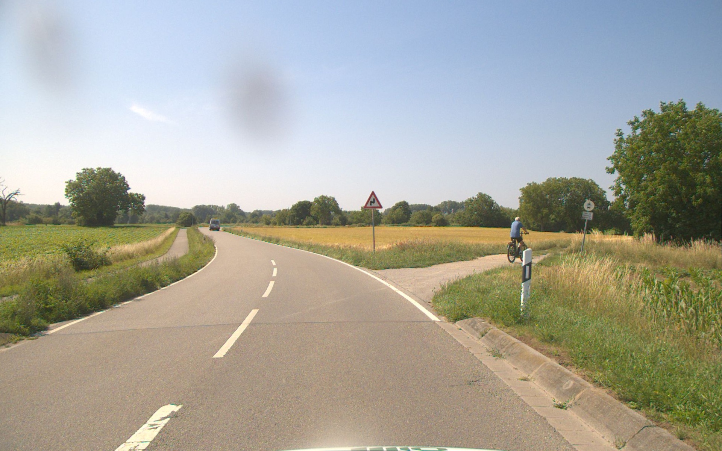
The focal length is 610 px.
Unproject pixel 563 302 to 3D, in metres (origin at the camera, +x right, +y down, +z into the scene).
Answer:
(3.55, 1.38, 10.95)

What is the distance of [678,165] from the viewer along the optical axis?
43220mm

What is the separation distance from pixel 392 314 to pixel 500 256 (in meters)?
17.4

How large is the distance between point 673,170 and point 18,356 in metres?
44.6

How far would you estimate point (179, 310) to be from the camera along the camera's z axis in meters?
11.6

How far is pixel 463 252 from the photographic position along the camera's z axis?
2436 cm

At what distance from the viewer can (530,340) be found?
7.34 metres

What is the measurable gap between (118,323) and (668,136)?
45.9 meters

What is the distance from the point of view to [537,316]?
28.6 feet

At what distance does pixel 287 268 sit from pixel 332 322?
43.1 ft

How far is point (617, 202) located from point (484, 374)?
4516 cm

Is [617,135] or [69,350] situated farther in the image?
[617,135]

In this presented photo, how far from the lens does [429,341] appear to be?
26.3 feet

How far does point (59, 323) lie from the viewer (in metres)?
10.7

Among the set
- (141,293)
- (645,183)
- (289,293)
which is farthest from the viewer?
(645,183)

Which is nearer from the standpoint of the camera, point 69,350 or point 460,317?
point 69,350

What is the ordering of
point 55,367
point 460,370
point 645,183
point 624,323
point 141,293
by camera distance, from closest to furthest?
point 460,370 → point 55,367 → point 624,323 → point 141,293 → point 645,183

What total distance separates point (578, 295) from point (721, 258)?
1860 centimetres

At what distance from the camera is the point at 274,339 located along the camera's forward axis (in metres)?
8.13

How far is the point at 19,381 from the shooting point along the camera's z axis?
6.37m

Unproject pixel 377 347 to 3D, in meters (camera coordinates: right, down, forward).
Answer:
(0.13, 1.51, 7.66)

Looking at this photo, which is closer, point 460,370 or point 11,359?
point 460,370

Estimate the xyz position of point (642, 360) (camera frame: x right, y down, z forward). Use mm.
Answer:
(2663, 1280, 5861)
